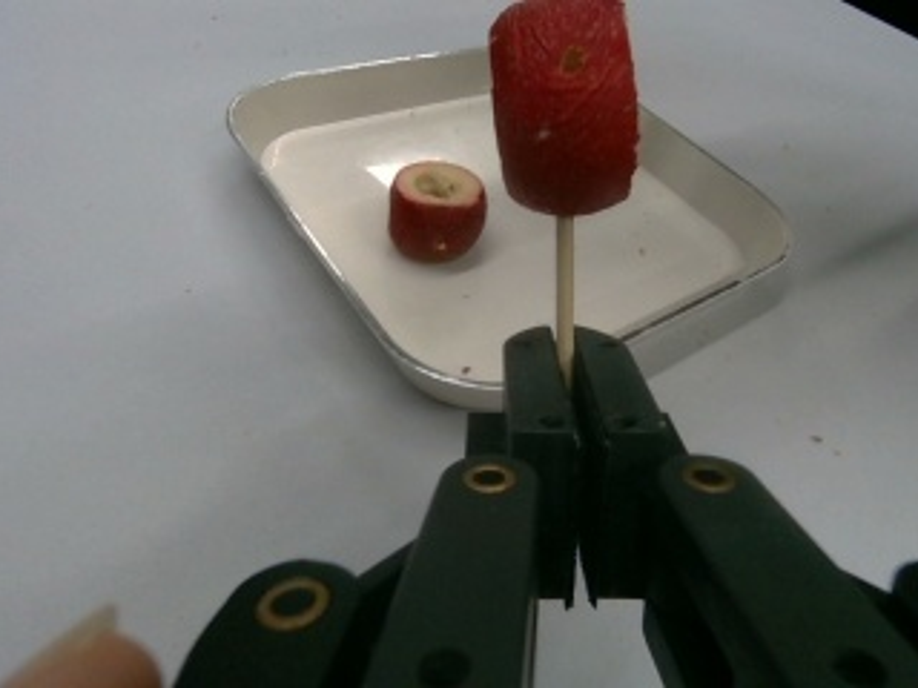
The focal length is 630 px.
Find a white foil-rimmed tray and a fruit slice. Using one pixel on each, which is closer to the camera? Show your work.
White foil-rimmed tray: pixel (684, 250), depth ≈ 21.7 cm
Fruit slice: pixel (437, 196), depth ≈ 18.7 cm
Comparison: 18.7 < 21.7
Answer: fruit slice
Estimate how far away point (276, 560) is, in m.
0.127
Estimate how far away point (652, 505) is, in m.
0.069
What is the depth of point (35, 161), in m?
0.194
